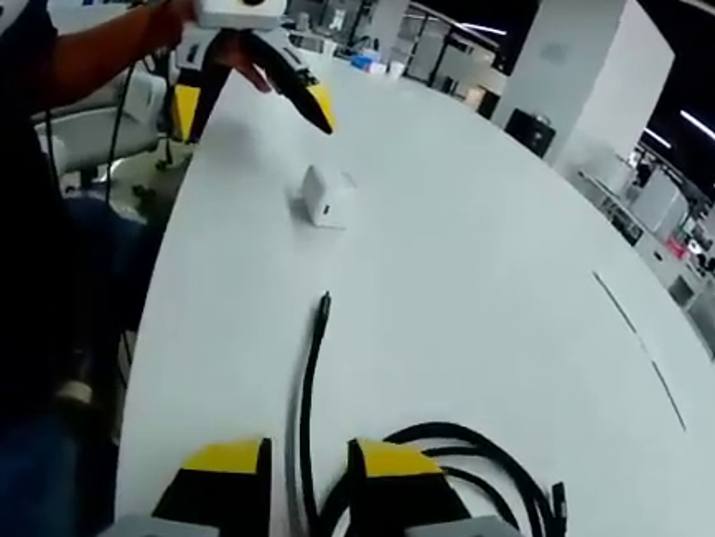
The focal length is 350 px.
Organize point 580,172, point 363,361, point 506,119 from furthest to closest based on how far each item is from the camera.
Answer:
point 506,119 → point 580,172 → point 363,361

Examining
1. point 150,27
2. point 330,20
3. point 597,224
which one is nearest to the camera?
point 150,27

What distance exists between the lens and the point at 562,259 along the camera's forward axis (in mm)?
456

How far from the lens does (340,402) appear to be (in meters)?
0.168

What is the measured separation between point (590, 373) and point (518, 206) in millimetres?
353

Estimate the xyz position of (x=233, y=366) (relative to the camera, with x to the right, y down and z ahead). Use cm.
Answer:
(-6.2, 4.9, 16.1)

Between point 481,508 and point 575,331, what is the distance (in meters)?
0.246

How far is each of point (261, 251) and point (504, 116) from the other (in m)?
3.292

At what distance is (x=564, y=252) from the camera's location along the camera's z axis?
0.483 metres

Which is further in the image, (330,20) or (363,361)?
(330,20)

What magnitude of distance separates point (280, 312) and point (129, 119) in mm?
1360

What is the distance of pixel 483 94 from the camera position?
3282 mm

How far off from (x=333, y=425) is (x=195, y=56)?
0.310 meters

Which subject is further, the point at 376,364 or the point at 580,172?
the point at 580,172

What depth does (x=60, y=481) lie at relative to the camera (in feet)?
0.546

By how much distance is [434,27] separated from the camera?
5.570 m

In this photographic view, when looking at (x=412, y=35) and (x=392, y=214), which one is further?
(x=412, y=35)

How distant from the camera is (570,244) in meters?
0.530

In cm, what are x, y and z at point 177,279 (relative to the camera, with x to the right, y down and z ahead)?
(-10.8, 0.6, 18.8)

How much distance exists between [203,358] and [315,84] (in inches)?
10.87

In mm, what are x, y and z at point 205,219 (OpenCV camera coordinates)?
(-113, -38, 239)

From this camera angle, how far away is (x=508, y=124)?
2602 millimetres

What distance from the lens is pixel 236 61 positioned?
0.316 metres
